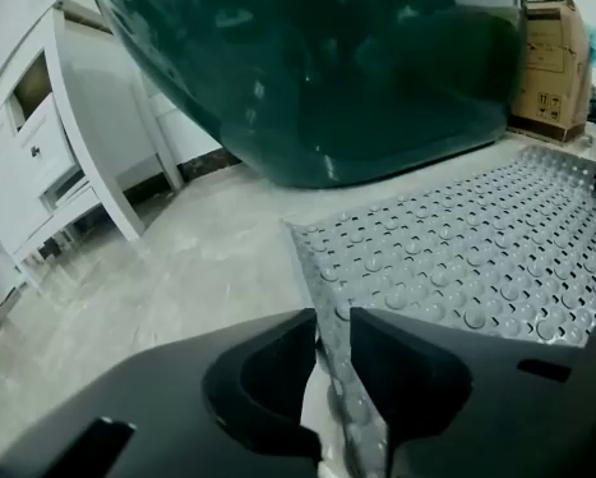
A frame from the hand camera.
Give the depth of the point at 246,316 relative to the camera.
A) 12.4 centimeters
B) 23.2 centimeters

B

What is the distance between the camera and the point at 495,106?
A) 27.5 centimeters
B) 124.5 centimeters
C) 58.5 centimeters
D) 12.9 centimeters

A

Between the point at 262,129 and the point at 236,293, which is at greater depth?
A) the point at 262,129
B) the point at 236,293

A

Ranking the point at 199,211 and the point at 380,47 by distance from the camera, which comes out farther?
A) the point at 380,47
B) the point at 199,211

B

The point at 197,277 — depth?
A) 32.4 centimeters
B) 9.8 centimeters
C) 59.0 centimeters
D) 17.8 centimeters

A

